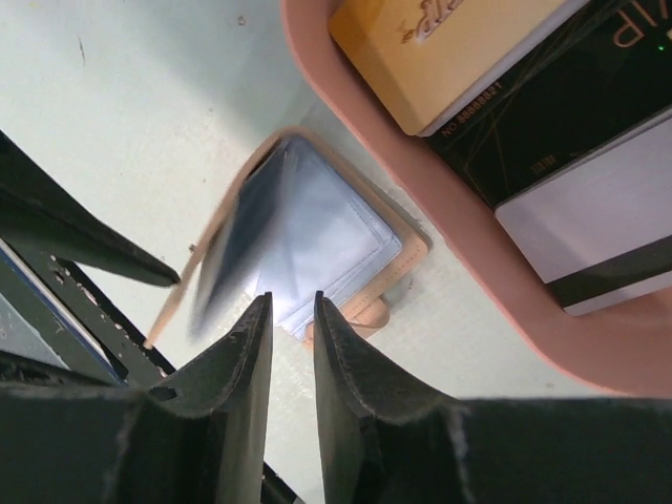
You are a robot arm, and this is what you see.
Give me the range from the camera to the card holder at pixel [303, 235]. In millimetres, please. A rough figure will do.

about 233 mm

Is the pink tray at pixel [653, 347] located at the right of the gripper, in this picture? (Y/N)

Y

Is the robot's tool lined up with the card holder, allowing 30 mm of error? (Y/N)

N

